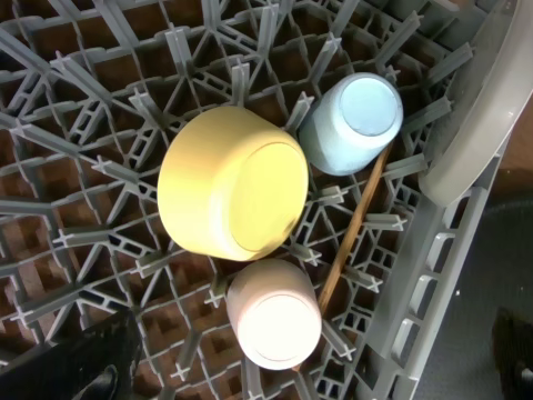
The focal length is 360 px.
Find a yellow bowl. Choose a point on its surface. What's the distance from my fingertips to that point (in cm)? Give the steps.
Where the fingertips would meet: at (314, 328), depth ≈ 9.5 cm
Yellow bowl: at (232, 185), depth ≈ 22.6 cm
Forward = object depth − fingertip depth = 22.6 − 9.5 = 13.1 cm
Right of the fingertips ≈ -5.3 cm
Down from the fingertips ≈ -4.4 cm
Total distance = √(forward² + right² + down²) = √(13.1² + (-5.3)² + (-4.4)²) = 14.8 cm
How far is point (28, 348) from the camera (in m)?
0.301
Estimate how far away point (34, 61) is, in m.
0.287
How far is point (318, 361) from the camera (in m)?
0.345
